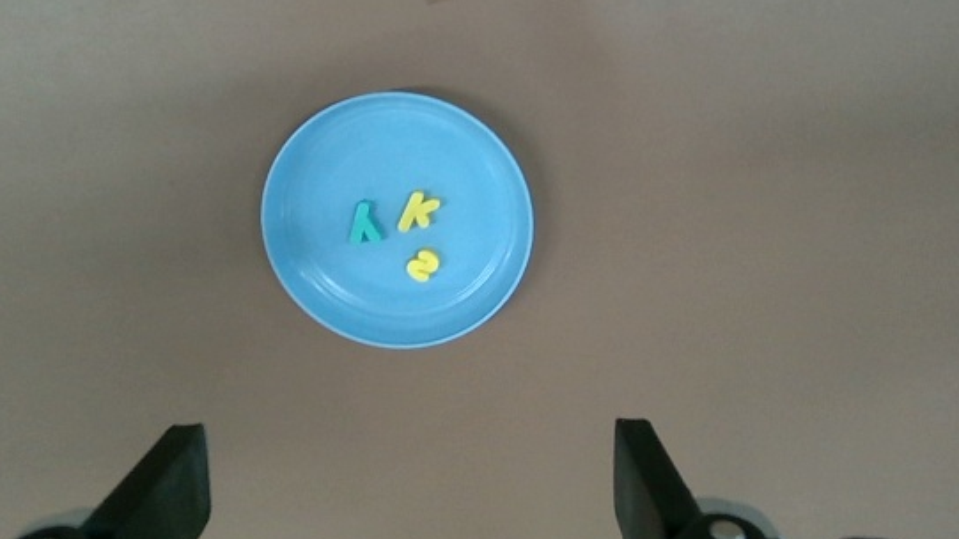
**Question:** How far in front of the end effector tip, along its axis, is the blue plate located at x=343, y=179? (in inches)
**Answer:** Moving straight along its axis, the tool tip reaches the level of the blue plate located at x=343, y=179 after 13.7 in.

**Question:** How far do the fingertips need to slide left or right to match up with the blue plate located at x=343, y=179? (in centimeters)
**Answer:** The horizontal offset in the image from the tool tip to the blue plate located at x=343, y=179 is 7.5 cm left.

